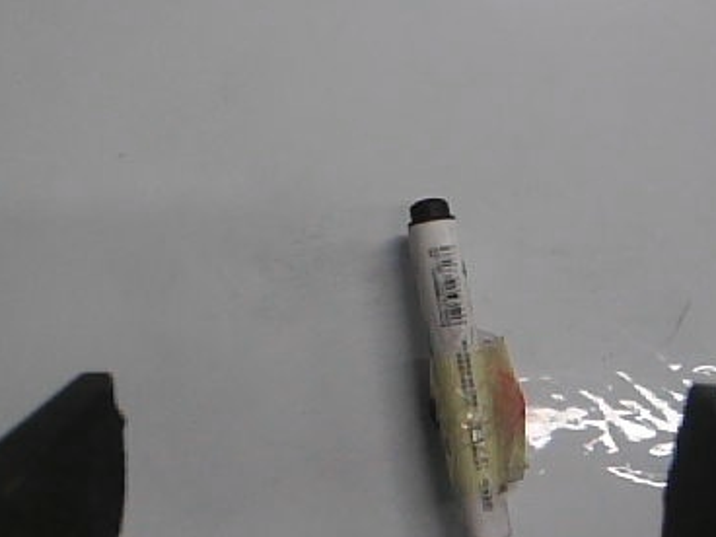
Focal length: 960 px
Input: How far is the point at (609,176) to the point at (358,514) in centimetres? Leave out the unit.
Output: 14.4
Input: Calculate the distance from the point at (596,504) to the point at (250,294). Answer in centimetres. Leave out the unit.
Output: 13.6
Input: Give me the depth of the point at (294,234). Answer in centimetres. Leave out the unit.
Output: 33.6
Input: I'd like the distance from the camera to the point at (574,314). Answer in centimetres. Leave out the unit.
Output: 33.0
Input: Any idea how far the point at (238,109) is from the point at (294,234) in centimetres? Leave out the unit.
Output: 4.9
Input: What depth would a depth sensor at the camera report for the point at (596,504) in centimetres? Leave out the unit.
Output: 32.6
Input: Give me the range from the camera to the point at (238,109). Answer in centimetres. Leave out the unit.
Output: 34.0
